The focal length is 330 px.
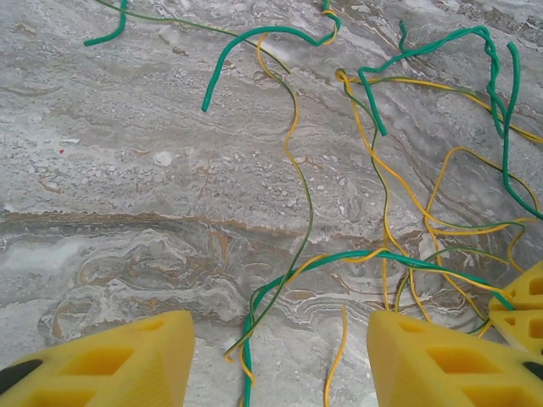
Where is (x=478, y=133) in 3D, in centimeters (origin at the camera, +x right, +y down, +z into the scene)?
(15.7, -5.5, 25.5)

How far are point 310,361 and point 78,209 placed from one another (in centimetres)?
15.2

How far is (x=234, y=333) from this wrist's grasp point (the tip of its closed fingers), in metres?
0.09

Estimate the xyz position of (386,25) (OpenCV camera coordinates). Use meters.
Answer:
(0.092, -0.148, 0.275)

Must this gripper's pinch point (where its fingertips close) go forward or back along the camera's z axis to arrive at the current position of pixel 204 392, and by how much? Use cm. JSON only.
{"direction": "forward", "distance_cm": 7.2}

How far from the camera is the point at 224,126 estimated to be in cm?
21.6

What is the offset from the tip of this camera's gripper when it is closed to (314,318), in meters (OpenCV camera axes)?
(0.020, 0.029, 0.094)

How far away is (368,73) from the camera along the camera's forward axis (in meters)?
0.25

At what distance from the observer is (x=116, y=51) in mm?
219

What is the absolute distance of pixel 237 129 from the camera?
0.22m

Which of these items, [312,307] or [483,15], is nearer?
[312,307]

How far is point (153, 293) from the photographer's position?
6.92 inches

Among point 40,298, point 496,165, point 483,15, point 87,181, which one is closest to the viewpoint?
point 40,298

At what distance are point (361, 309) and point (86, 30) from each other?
0.827 feet

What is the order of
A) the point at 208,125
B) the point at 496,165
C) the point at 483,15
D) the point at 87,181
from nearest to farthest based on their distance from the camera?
the point at 87,181, the point at 208,125, the point at 496,165, the point at 483,15

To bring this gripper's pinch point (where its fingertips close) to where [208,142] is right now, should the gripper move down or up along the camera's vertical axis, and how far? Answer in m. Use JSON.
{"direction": "up", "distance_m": 0.074}

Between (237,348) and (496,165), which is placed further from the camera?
(496,165)

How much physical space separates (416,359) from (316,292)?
12.9 cm

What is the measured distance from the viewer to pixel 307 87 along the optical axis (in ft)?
0.78

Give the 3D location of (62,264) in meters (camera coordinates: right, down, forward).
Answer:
(-0.111, 0.031, 0.172)

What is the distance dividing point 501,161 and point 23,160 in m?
0.32

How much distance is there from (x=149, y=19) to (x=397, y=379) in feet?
0.85

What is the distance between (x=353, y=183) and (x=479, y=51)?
7.31 inches

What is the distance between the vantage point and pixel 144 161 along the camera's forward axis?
0.651 feet

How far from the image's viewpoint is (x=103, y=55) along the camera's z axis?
0.709ft

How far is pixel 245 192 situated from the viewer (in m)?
0.20

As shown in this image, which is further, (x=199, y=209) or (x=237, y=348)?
(x=199, y=209)
